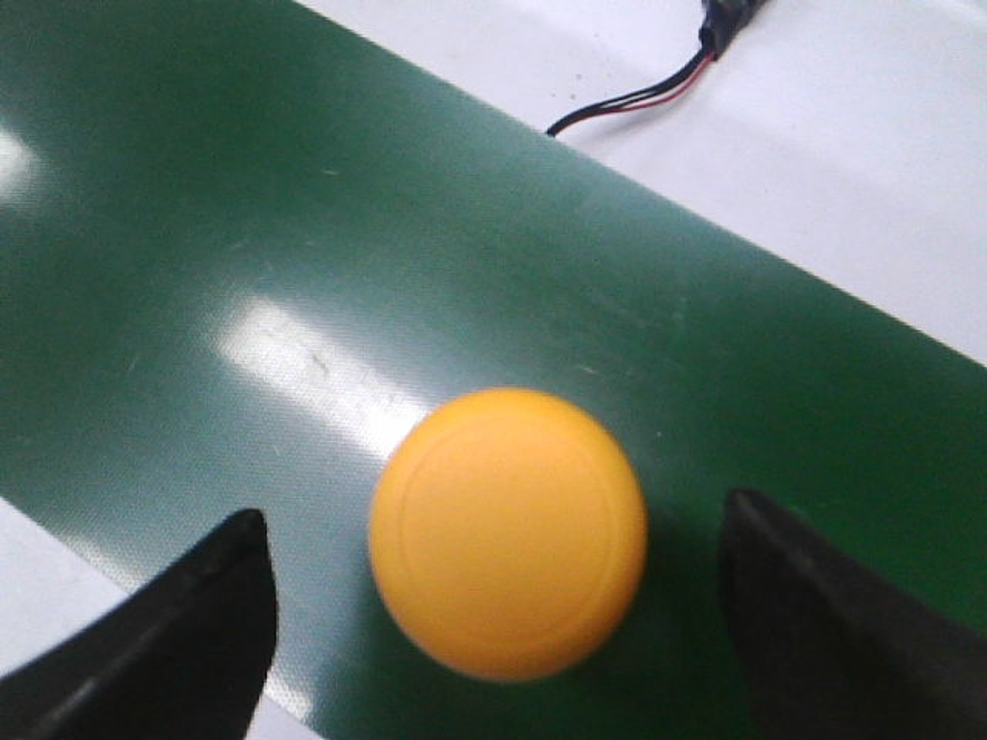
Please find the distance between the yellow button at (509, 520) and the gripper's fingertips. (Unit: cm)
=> It measures 0.8 centimetres.
